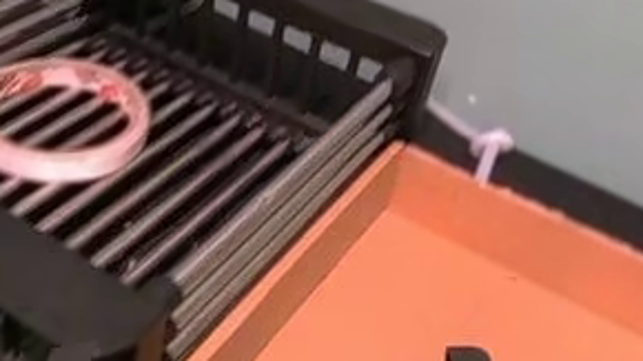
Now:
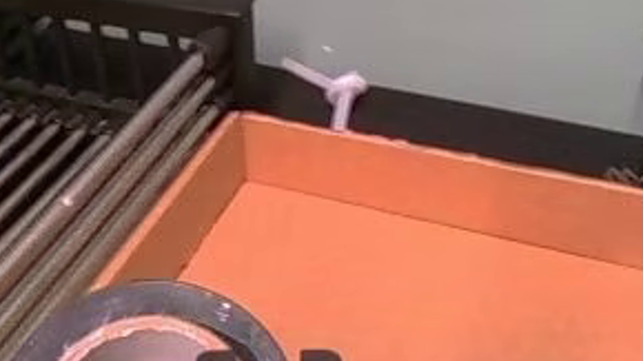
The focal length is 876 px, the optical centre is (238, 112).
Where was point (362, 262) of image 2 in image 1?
[493, 317]
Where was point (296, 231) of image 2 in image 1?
[431, 270]
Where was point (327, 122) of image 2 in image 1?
[472, 174]
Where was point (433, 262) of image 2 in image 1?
[561, 335]
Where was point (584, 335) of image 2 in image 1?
out of view
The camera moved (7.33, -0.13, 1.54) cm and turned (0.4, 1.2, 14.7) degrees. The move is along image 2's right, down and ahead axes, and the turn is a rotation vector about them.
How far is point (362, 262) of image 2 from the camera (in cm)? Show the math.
In image 1: (493, 317)
Lens distortion: small
Without the rotation = (493, 317) rotated by (-0.4, -1.2, -14.7) degrees = (518, 253)
Disparity in x = 518 - 362 = 156 px
Pixels from centre = 518 - 238 = 280 px
Depth = (focal length × move right - pixels from centre × move ahead) / disparity = (876 × 7.33 - 280 × 1.54) / 156 = (6421.08 - 431.2) / 156 = 5989.88 / 156 = 38.4 cm
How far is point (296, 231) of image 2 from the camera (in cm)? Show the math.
In image 1: (431, 270)
Lens distortion: small
Without the rotation = (431, 270) rotated by (-0.4, -1.2, -14.7) degrees = (447, 224)
Disparity in x = 447 - 296 = 151 px
Pixels from centre = 447 - 238 = 209 px
Depth = (focal length × move right - pixels from centre × move ahead) / disparity = (876 × 7.33 - 209 × 1.54) / 151 = (6421.08 - 321.86) / 151 = 6099.22 / 151 = 40.4 cm
